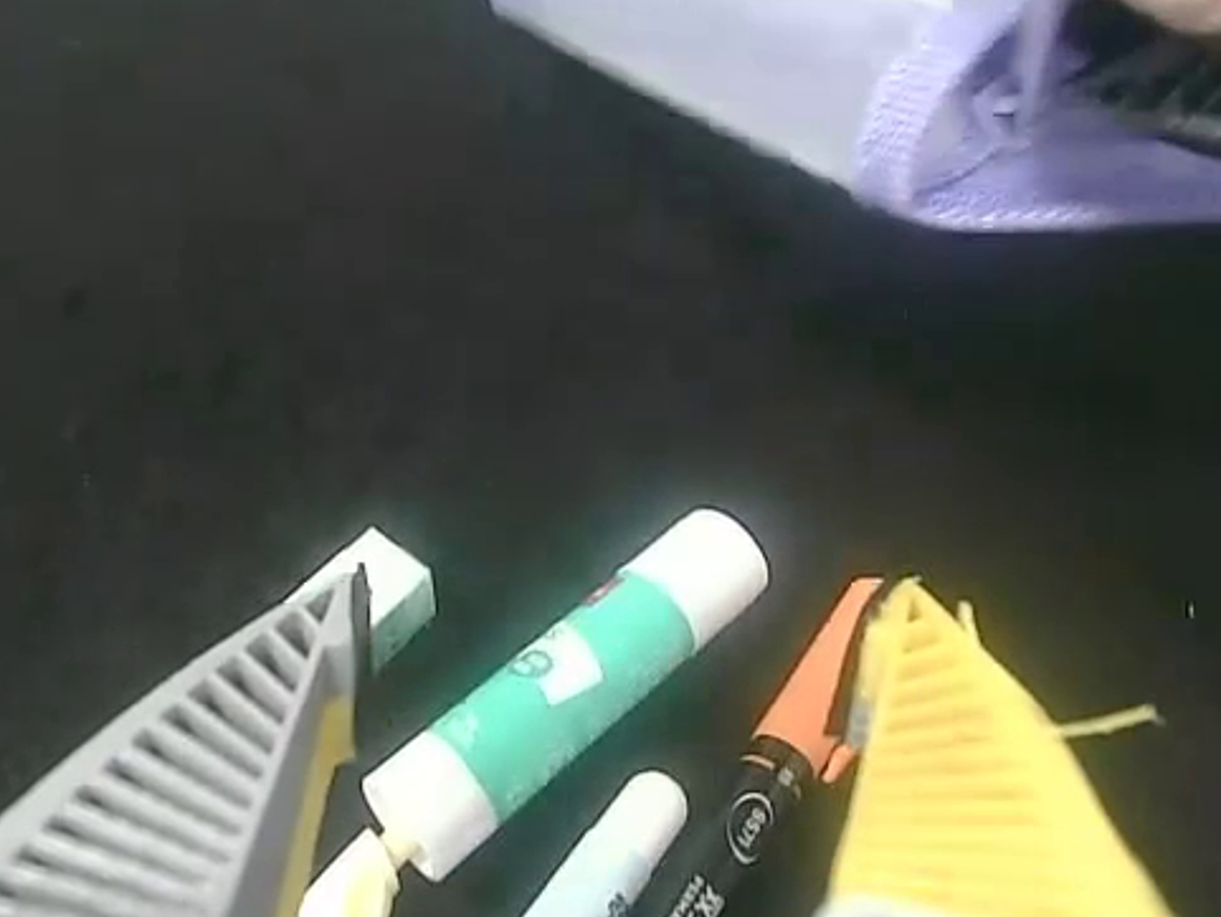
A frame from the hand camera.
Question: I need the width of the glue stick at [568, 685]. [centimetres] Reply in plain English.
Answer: To fit around the glue stick at [568, 685], the fingers should spread 2.0 cm.

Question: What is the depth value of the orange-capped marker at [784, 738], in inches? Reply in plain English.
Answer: Along the camera's viewing axis, the orange-capped marker at [784, 738] is 7.7 in out.

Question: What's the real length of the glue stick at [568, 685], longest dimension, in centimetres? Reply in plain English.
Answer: The true length of the glue stick at [568, 685], not its pixel size, is 8.6 cm.

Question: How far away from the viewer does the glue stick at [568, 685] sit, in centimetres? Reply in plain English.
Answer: The z-distance from the camera to the glue stick at [568, 685] is 19.8 cm.

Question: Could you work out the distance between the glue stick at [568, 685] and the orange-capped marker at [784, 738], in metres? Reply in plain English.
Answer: The distance from the glue stick at [568, 685] to the orange-capped marker at [784, 738] is 0.038 m.

